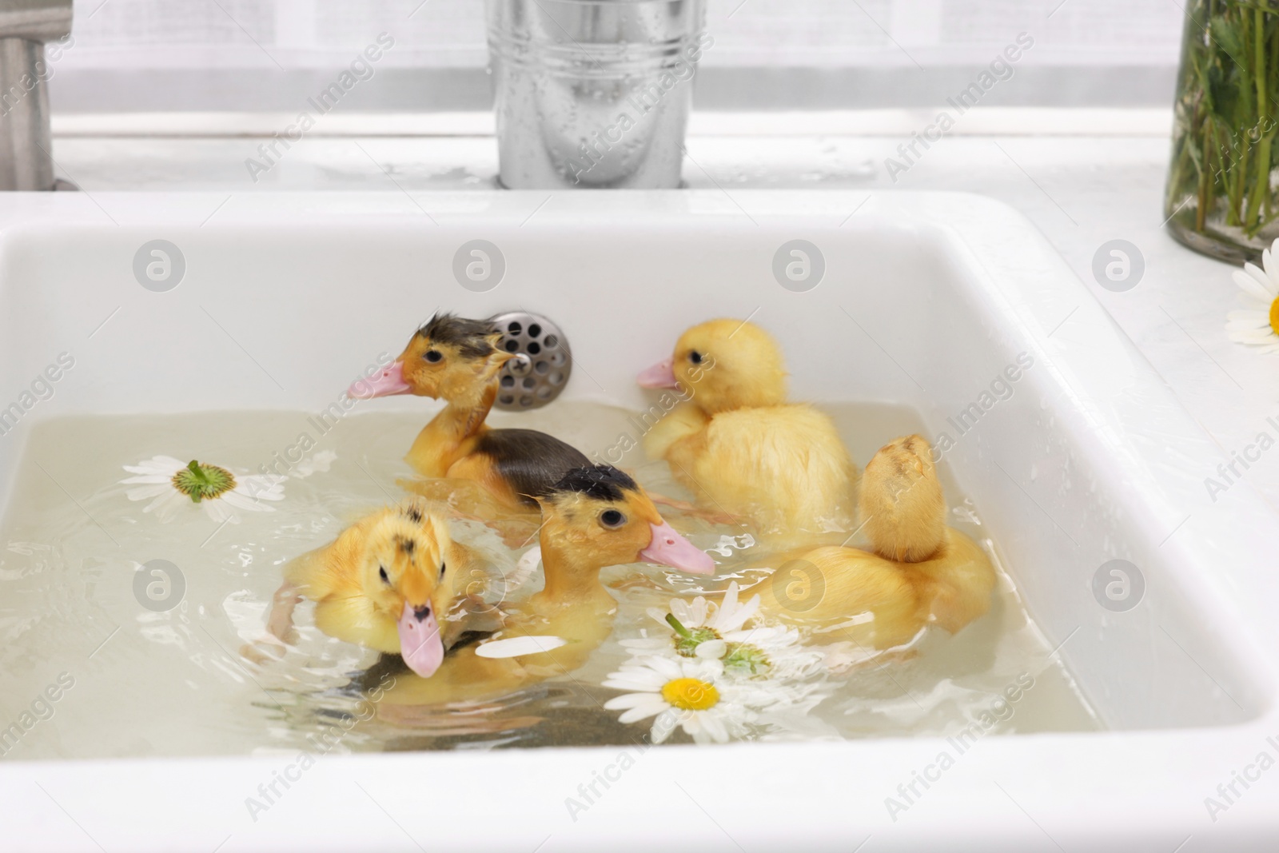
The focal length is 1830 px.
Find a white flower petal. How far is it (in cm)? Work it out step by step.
Position in the image: (519, 646)
Opposite edges: (476, 650), (567, 641)
Size in the image = sqrt((567 - 476)^2 + (650 - 641)^2) = 91 px
Actual size: about 3.8 cm
Depth = focal length * actual size / size in the image = 1830 * 3.8 / 91 = 76.4 cm
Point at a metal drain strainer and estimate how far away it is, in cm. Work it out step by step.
Position in the image: (531, 360)
Opposite edges: (531, 313), (532, 408)
Size in the image = sqrt((532 - 531)^2 + (408 - 313)^2) = 95 px
Actual size: about 5.0 cm
Depth = focal length * actual size / size in the image = 1830 * 5.0 / 95 = 96.3 cm
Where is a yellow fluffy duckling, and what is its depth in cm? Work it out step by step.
Position in the image: (568, 591)
Opposite edges: (402, 716), (650, 501)
Size in the image = sqrt((650 - 402)^2 + (716 - 501)^2) = 328 px
Actual size: about 14.1 cm
Depth = focal length * actual size / size in the image = 1830 * 14.1 / 328 = 78.7 cm
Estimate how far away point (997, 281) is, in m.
0.89
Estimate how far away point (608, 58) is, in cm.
98.2
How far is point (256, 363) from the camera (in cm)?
96.4
